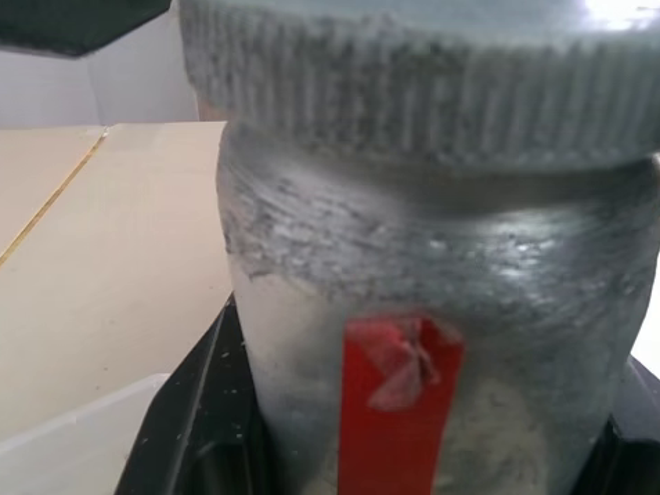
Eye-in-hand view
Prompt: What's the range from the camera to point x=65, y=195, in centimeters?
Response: about 49.5 centimeters

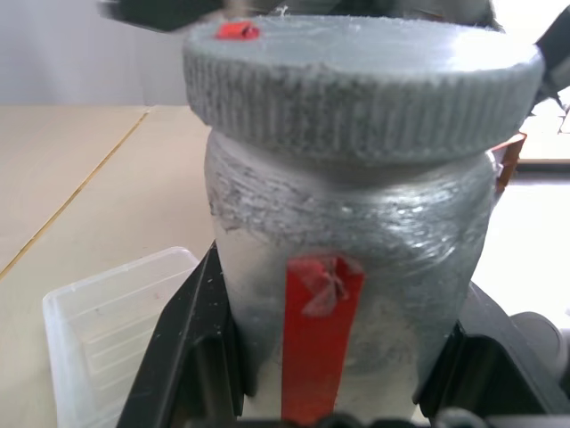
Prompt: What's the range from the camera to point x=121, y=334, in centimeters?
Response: about 24.2 centimeters

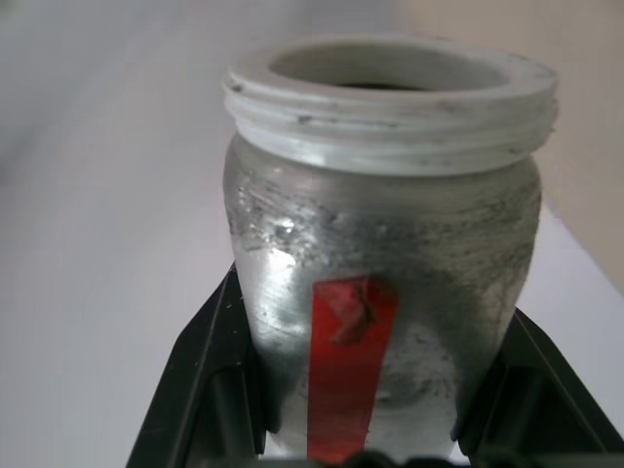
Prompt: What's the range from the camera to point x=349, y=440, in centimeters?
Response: about 6.5 centimeters

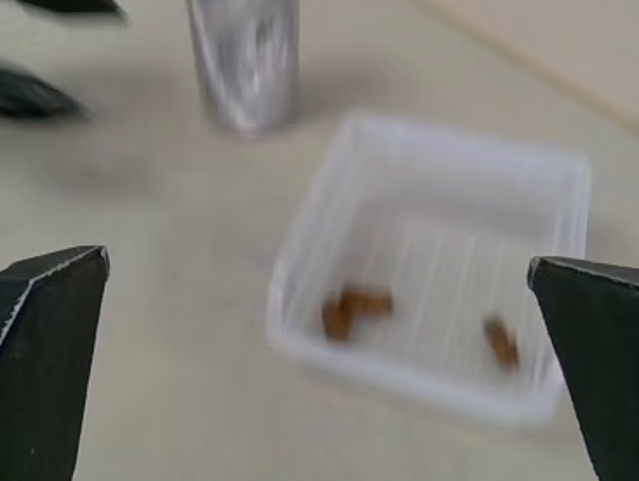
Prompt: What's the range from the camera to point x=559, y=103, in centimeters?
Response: about 37.6 centimeters

